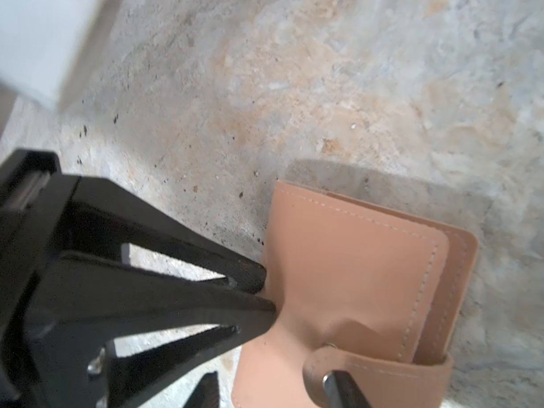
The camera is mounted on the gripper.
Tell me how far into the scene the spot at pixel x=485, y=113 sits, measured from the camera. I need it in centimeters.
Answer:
10.5 cm
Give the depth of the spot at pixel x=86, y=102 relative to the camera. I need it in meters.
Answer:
0.263 m
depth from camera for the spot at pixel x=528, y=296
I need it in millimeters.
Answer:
98 mm
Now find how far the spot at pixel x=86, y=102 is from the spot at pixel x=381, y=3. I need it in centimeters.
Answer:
24.7 cm
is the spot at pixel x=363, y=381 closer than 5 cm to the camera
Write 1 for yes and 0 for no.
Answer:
0
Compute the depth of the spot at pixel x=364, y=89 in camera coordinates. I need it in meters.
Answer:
0.129 m
